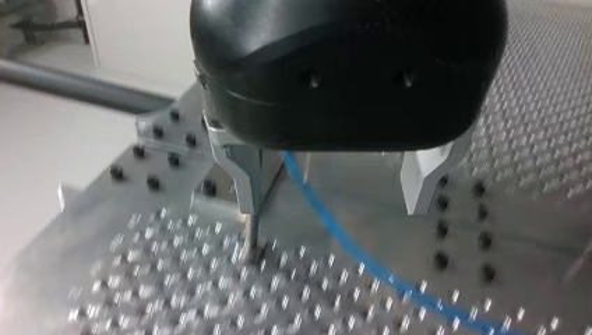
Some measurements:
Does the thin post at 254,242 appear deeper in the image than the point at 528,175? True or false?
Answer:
false
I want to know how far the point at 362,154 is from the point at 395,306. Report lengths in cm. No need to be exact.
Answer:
15cm
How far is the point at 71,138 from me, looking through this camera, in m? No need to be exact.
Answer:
1.49m
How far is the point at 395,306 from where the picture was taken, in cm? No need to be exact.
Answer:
26cm
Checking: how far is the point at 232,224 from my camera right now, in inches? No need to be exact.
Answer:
12in
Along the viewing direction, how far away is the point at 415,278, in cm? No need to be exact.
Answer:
27cm
